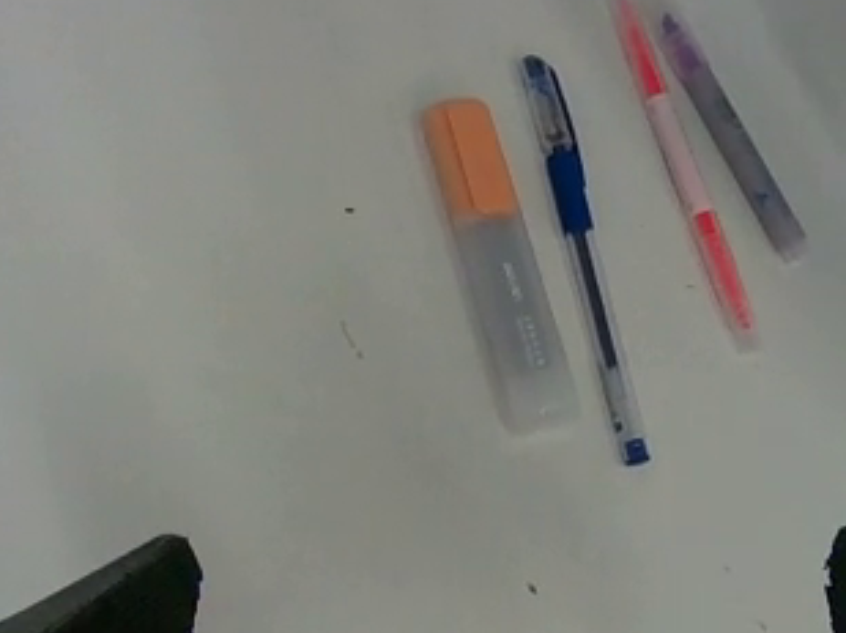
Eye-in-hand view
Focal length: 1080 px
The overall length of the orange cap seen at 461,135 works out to 4.3 cm.
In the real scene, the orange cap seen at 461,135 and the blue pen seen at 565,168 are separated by 4.2 cm, point to point.
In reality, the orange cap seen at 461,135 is 2.4 cm wide.
